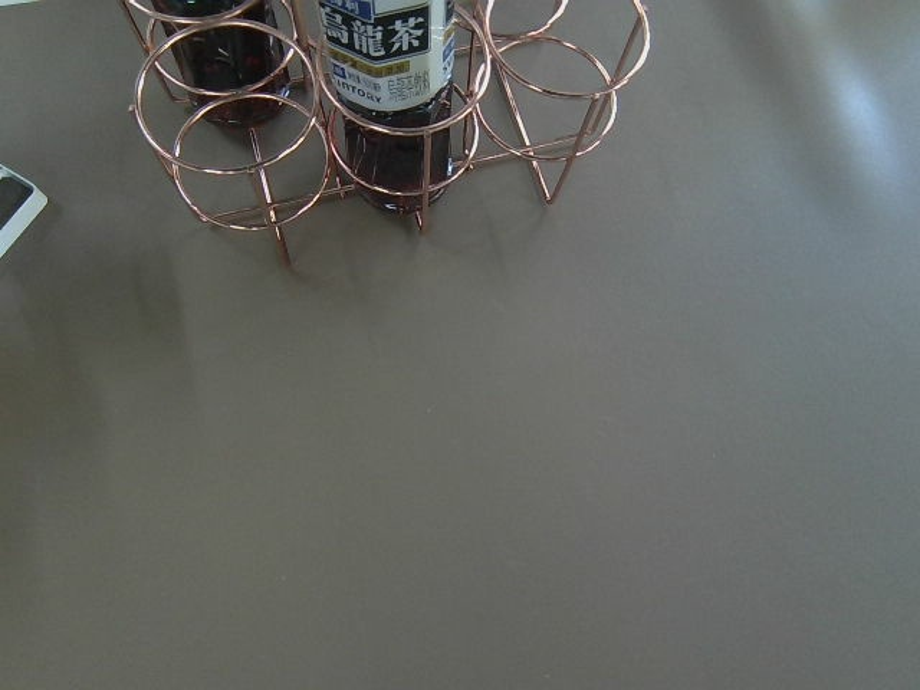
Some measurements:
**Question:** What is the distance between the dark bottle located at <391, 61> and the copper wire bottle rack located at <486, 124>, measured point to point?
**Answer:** Approx. 11.1 centimetres.

